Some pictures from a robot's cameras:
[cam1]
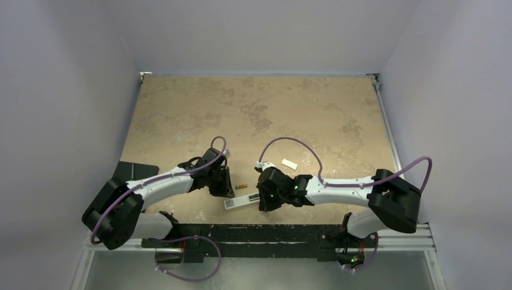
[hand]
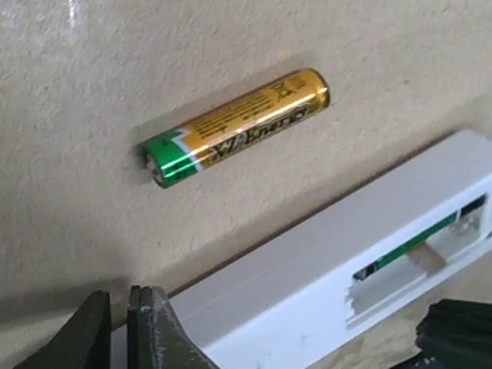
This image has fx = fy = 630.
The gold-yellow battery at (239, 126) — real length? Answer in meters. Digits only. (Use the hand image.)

0.043

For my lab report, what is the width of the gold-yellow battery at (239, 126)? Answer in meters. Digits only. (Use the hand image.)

0.010

